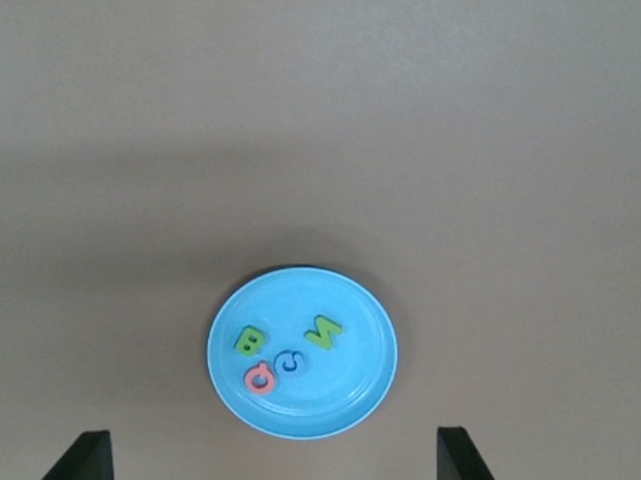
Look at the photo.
**How do pixel <529, 328> and pixel <432, 24> compare, which is closer to the camera?**
Pixel <432, 24>.

**What's the camera's distance to pixel <416, 120>?**
53.7 cm.

**hey which is further back, pixel <103, 57> or pixel <127, 338>**
Pixel <127, 338>.

**Depth estimate for pixel <399, 63>, please.**
52.2 cm.

**Roughly how far is pixel <399, 63> from pixel <529, 328> in the actual scene?**
31.3 cm.

**Tell me how far into the scene pixel <181, 245> sits, measured from the camera.**
56.5 cm.

